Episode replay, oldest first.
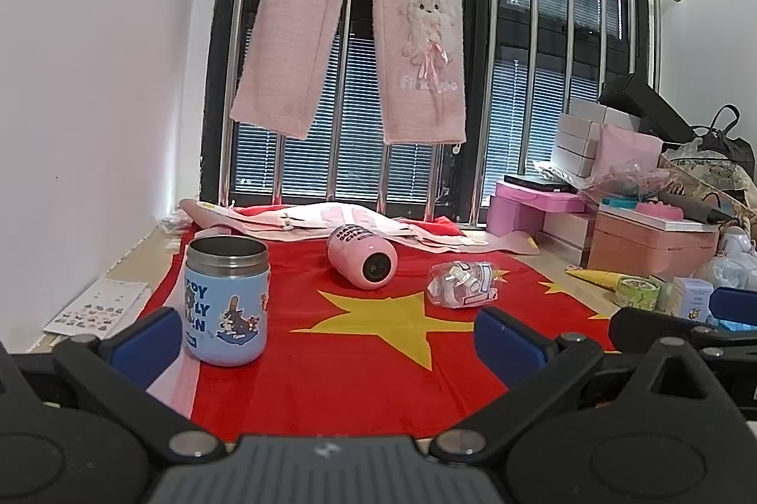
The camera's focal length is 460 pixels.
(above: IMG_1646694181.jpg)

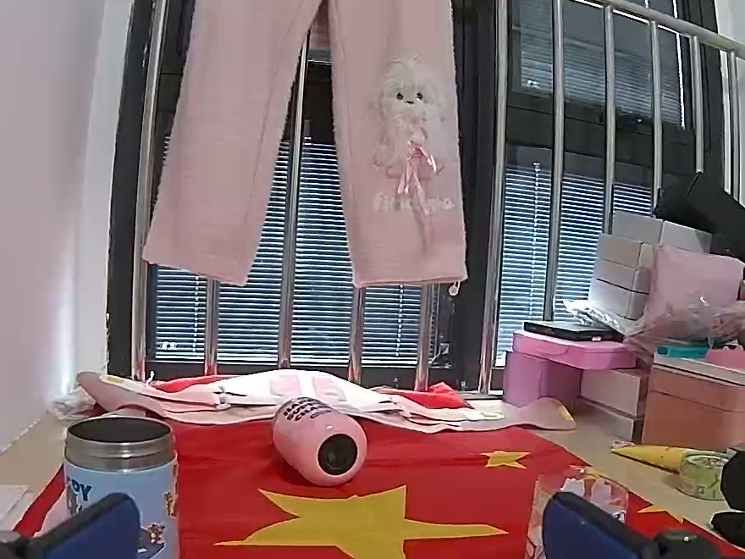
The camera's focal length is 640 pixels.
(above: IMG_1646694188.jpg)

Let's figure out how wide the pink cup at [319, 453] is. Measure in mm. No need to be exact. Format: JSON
{"value_mm": 80}

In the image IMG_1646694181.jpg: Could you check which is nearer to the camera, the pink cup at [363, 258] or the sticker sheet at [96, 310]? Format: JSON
{"value": "sticker sheet"}

